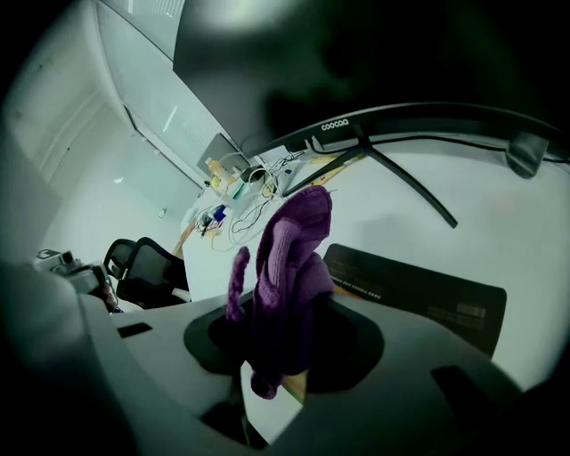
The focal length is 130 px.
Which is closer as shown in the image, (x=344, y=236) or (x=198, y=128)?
(x=344, y=236)

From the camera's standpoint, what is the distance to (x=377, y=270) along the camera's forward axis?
0.451 feet

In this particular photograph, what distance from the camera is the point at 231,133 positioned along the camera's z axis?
0.323m

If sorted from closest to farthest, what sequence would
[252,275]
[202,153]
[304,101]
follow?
[304,101]
[252,275]
[202,153]

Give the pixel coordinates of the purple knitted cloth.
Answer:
(294,240)

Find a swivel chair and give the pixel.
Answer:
[142,268]

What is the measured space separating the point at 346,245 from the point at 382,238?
49 millimetres

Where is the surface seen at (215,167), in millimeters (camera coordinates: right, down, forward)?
(-388, -318, 667)

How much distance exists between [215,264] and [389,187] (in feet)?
1.468

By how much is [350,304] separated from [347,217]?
0.156 meters

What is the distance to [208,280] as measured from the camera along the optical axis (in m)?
0.338

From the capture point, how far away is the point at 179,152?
113.2 cm

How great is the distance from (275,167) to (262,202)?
14.0 cm

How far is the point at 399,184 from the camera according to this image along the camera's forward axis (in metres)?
0.173

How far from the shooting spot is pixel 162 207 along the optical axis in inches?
79.33

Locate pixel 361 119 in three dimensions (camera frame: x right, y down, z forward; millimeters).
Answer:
(98, -136, 133)

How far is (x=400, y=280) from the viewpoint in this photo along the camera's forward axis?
11.5cm

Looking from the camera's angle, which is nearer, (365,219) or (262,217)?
(365,219)

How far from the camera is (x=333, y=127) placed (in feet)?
0.546
